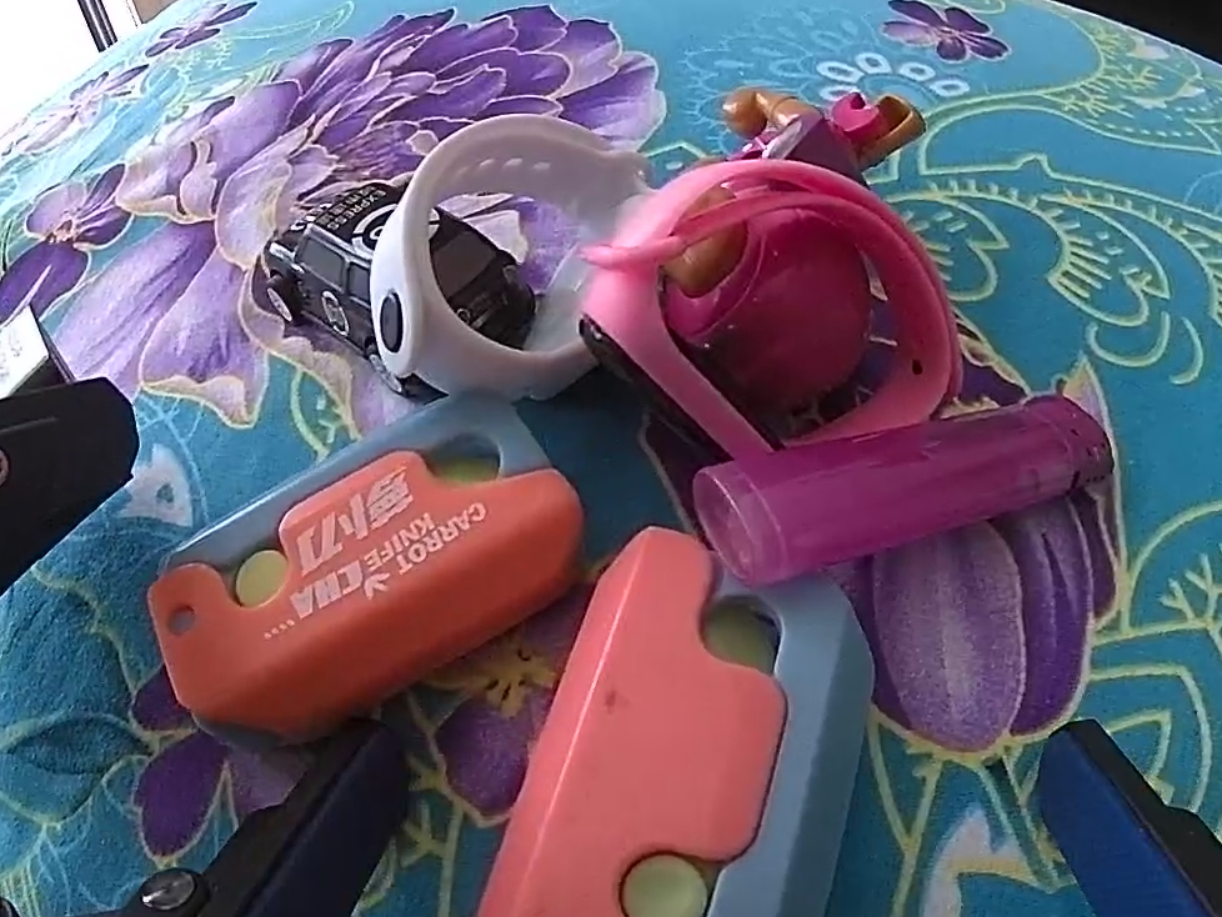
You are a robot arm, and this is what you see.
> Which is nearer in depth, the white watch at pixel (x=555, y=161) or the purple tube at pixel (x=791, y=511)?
It's the purple tube.
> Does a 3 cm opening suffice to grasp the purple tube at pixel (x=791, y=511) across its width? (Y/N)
Y.
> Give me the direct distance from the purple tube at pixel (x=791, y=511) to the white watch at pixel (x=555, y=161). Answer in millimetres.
I get 81 mm.
